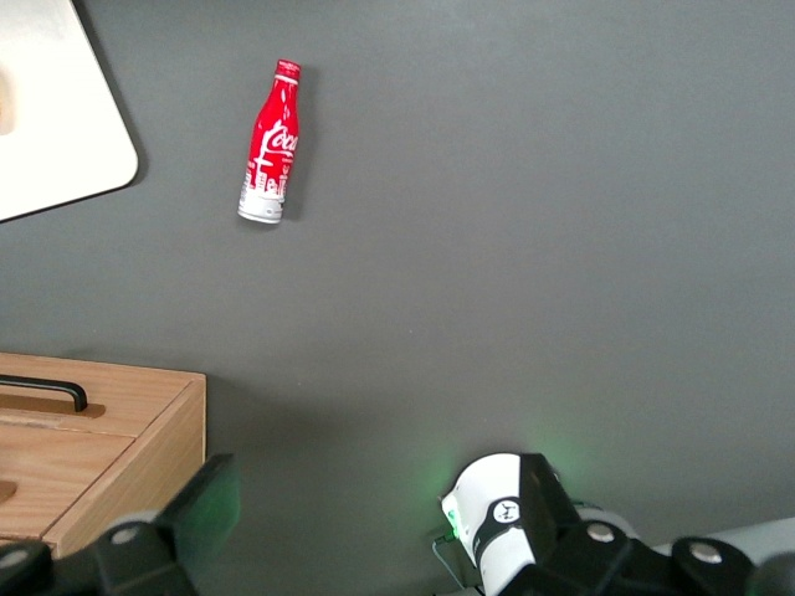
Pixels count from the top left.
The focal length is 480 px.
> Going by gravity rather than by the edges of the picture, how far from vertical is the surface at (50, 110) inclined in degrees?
89
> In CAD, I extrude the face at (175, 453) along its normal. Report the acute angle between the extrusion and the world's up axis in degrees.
89
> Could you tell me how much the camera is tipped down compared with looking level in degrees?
75
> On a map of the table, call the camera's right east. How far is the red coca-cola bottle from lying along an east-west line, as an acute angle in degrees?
75
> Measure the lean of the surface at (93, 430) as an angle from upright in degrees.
1
